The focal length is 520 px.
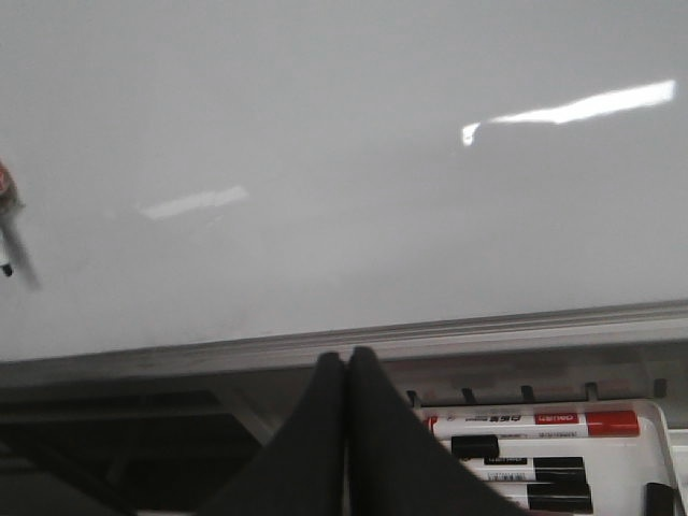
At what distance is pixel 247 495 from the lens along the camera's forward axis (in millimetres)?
65

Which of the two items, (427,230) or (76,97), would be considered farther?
(76,97)

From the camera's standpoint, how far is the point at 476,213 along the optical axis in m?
0.263

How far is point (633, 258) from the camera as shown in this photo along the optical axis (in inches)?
9.82

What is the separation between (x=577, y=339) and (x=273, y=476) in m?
0.223

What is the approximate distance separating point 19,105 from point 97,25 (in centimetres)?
7.7

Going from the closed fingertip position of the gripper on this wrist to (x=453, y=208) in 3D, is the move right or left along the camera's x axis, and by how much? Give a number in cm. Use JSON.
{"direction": "right", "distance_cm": 5.2}

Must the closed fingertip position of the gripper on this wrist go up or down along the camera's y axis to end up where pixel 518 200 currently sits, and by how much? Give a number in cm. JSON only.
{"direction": "up", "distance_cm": 5.4}

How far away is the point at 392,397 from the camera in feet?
0.298

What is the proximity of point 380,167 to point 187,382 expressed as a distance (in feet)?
0.595

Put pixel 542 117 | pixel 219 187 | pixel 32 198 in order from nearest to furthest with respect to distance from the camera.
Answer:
pixel 542 117 < pixel 219 187 < pixel 32 198

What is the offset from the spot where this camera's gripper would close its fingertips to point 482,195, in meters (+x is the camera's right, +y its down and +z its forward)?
(0.065, -0.057, 0.143)

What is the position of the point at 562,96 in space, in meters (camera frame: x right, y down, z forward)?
(0.098, -0.069, 0.242)

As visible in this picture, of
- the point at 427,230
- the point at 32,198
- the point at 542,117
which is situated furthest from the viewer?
the point at 32,198

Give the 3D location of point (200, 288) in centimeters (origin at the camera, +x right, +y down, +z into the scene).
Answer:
(-8.9, 2.5, 31.7)

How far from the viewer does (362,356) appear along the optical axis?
0.356 ft

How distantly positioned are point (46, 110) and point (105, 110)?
4.4 centimetres

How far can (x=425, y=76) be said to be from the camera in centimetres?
25.6

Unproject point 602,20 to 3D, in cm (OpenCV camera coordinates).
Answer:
(11.1, -9.9, 23.2)

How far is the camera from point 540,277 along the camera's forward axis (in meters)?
0.261

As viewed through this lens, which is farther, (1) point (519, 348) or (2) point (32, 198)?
(2) point (32, 198)

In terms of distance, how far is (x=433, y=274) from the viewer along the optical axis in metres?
0.276

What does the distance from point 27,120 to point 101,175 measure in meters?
0.062

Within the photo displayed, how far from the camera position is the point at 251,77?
0.922 ft

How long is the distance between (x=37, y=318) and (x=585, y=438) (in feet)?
1.242

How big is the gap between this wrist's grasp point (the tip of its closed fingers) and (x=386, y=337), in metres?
0.175

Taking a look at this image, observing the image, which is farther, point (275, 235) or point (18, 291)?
point (18, 291)
